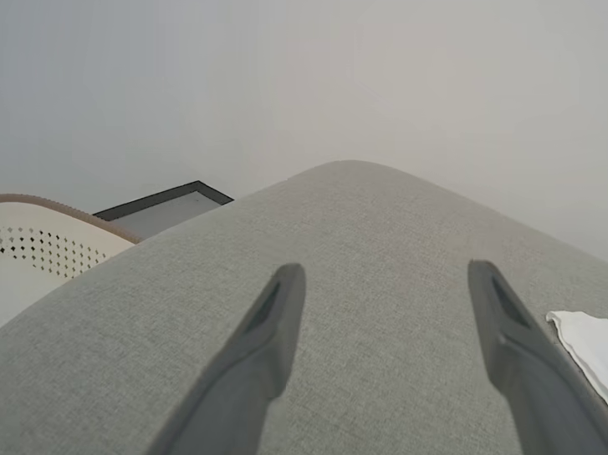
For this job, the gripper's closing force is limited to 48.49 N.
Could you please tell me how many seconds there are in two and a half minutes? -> There are 150 seconds in two and a half minutes.
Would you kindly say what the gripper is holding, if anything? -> The gripper does not appear to be holding anything.
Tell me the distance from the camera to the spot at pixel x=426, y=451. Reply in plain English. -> Somewhere near 0.203 m.
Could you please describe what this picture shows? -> Two dark gripper fingers extend over a grey fabric-covered surface, with a white cloth at the right edge, a cream perforated basket on the left and a pale wall behind.
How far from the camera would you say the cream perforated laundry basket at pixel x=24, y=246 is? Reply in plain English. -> 0.718 m or so.
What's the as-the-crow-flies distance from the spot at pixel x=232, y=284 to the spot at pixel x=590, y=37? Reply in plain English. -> My estimate is 0.570 m.
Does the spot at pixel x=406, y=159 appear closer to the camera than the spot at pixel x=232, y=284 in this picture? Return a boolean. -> false
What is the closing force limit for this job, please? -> The closing force limit is 48.49 N.
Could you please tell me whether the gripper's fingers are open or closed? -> Open, spread apart
